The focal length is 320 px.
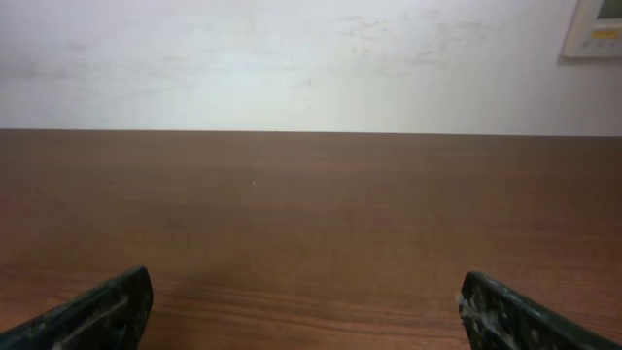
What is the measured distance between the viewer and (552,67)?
523 millimetres

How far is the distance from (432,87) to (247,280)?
0.459 metres

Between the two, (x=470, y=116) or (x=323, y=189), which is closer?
(x=323, y=189)

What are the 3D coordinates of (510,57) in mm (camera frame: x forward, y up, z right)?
(523, 194, 339)

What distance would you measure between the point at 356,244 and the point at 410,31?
14.80 inches

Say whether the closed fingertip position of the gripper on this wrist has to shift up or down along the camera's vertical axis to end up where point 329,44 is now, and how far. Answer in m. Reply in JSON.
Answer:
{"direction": "up", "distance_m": 0.259}

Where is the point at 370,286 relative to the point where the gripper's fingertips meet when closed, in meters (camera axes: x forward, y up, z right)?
(0.207, -0.073, 0.060)

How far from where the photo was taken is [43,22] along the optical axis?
58.9cm

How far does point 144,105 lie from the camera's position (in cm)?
64.8

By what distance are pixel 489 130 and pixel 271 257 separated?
0.484 meters

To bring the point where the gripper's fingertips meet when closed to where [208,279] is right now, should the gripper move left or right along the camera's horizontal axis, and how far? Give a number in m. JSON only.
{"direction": "left", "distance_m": 0.100}

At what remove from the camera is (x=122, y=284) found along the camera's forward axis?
0.263 ft

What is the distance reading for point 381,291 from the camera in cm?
29.7

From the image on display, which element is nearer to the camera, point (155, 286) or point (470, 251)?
point (155, 286)

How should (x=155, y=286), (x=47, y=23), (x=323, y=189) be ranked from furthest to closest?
(x=47, y=23), (x=323, y=189), (x=155, y=286)

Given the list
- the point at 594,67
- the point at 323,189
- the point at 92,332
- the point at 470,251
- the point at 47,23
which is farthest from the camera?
the point at 47,23

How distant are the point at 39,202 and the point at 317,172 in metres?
0.405

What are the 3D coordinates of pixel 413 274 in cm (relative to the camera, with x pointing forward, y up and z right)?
(31.3, -10.0, 10.4)

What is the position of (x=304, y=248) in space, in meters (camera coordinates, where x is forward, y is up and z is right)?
(0.350, -0.083, -0.004)

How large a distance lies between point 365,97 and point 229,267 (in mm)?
398

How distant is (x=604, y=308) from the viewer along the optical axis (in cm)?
27.2

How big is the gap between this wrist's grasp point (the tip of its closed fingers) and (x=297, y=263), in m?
0.244

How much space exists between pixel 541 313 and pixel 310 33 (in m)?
0.548

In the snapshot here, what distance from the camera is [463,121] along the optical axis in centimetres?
58.6

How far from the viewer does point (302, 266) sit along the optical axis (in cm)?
32.7

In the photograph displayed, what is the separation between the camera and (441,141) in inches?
22.67

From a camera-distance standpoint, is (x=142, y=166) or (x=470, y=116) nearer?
(x=142, y=166)
